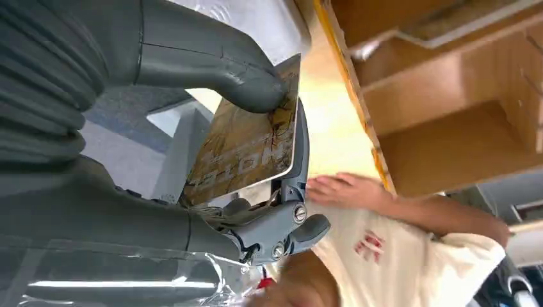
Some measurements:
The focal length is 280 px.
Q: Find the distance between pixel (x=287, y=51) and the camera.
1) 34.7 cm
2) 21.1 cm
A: 2
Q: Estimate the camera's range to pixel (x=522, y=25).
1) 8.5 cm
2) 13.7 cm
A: 2
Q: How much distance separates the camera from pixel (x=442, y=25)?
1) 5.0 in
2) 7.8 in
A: 1
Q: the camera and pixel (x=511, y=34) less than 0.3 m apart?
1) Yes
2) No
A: 1
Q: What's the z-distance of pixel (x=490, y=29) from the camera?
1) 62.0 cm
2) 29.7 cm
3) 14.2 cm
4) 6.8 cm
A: 3
